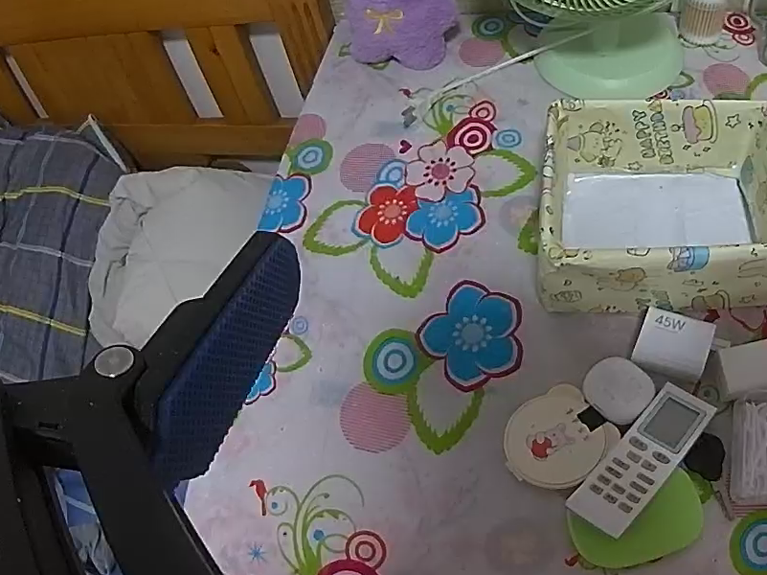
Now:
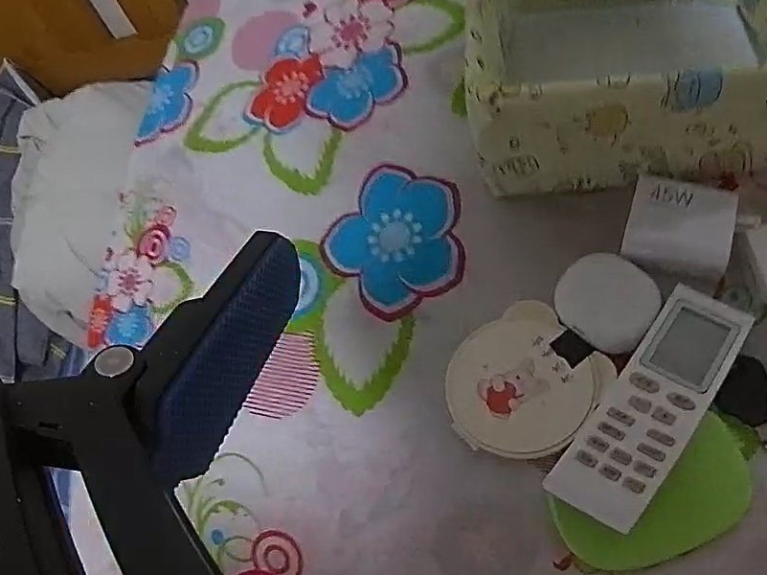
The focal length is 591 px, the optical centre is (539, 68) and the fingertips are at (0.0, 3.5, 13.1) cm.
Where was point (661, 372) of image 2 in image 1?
[650, 438]
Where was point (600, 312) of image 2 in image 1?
[613, 396]
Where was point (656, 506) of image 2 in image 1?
[638, 523]
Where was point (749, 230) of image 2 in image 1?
[721, 349]
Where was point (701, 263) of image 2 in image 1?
[685, 370]
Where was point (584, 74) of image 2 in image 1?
[619, 245]
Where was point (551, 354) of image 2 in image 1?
[577, 421]
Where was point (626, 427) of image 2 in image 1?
[623, 471]
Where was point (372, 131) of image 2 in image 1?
[456, 255]
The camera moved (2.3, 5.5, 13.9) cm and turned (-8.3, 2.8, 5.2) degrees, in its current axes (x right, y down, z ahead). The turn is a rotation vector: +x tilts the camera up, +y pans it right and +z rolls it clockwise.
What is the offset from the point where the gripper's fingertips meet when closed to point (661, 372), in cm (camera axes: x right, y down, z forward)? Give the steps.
Match in image 1: (650, 438)
Lens distortion: too large to triangulate
Estimated depth ≈ 23.8 cm
Right of the camera ≈ 5.5 cm
Down from the camera ≈ 13.7 cm
From the fingertips = (right, down, depth) − fingertips = (5.5, 13.7, 23.8) − (0.0, 3.5, 13.1) = (5.5, 10.2, 10.7) cm
Between the fingers? no
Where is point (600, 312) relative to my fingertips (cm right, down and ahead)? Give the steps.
Match in image 1: (613, 396)
Lens distortion: too large to triangulate
Estimated depth ≈ 26.8 cm
Right of the camera ≈ 3.0 cm
Down from the camera ≈ 11.8 cm
From the fingertips = (right, down, depth) − fingertips = (3.0, 11.8, 26.8) − (0.0, 3.5, 13.1) = (3.0, 8.3, 13.7) cm
Between the fingers? no
